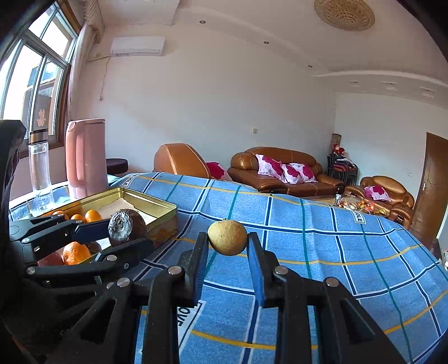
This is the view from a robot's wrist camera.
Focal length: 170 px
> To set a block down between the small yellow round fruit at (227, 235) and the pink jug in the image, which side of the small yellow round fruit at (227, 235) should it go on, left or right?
left
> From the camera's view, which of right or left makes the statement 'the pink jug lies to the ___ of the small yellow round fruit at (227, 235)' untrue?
right
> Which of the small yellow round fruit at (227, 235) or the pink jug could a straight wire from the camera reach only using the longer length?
the pink jug
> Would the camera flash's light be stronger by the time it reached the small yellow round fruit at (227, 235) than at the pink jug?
yes
